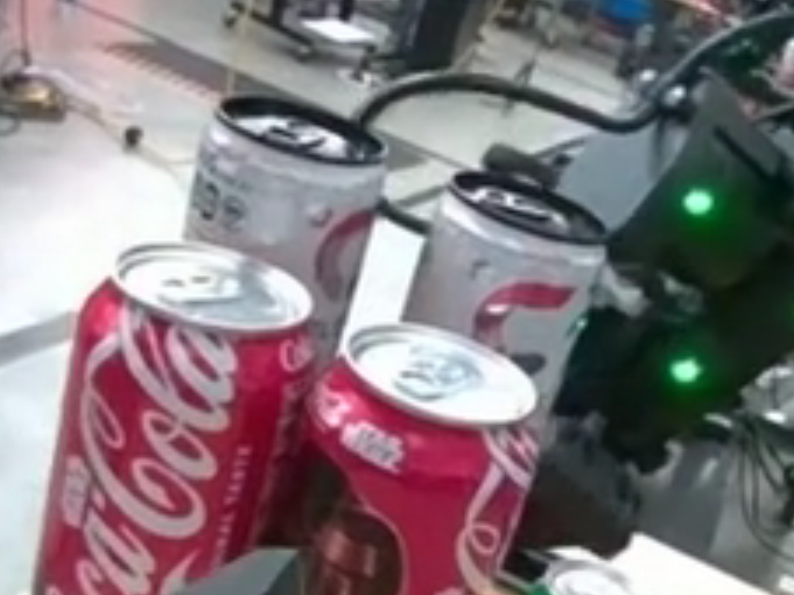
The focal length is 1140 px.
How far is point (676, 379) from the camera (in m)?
0.486
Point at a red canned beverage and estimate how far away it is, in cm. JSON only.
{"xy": [410, 481], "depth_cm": 28.4}
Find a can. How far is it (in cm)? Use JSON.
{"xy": [288, 183], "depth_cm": 34.4}
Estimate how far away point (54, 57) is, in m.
4.389
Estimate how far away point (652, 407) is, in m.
0.494
